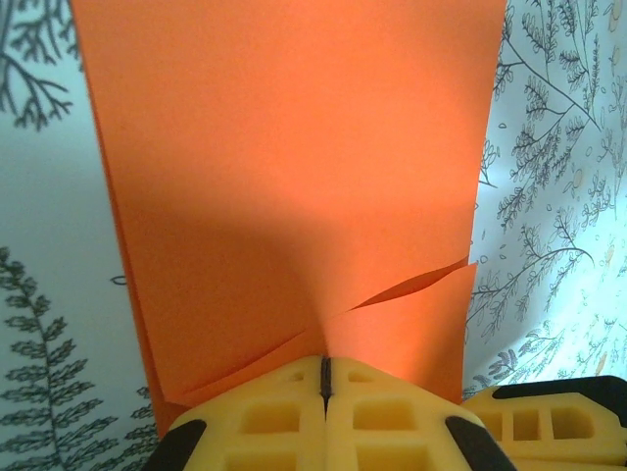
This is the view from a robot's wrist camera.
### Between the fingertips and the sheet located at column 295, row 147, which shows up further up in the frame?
The sheet located at column 295, row 147.

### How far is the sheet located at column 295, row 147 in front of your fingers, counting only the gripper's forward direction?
Roughly 5 mm.

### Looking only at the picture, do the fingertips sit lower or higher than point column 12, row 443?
Higher.

